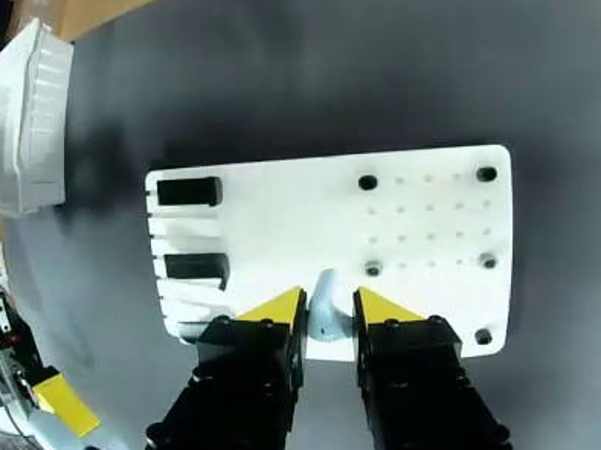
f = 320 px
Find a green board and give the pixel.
I can't answer that: there isn't a green board in the photo.
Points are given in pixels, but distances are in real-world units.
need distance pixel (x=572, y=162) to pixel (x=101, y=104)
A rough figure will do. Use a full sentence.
A string stretched from pixel (x=572, y=162) to pixel (x=101, y=104) would measure 45 cm.
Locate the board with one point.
(x=435, y=217)
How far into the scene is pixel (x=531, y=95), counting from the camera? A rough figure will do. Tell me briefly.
The range from the camera to pixel (x=531, y=95) is 17 cm.
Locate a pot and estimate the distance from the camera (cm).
I'd need a view that shows the pot, and this one doesn't.
